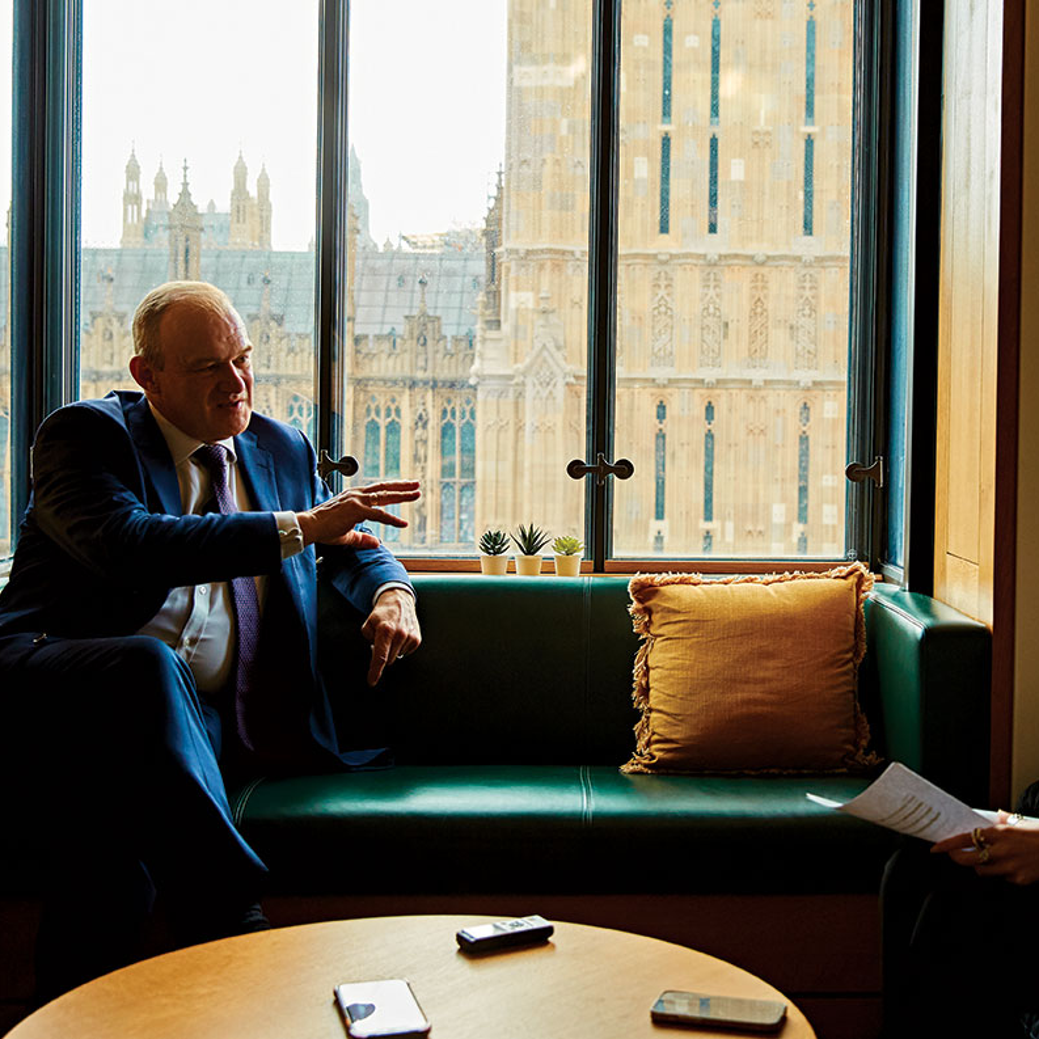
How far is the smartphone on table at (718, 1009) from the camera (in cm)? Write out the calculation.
Endpoints: (651, 1007), (785, 1019)
Real size ≈ 15.3 cm
Size in pixels = √((785 - 651)² + (1019 - 1007)²) = 135 px
Focal length ≈ 1300 px
Distance from the camera = focal length × real size / size in pixels = 1300 × 15.3 / 135 = 147.3 cm
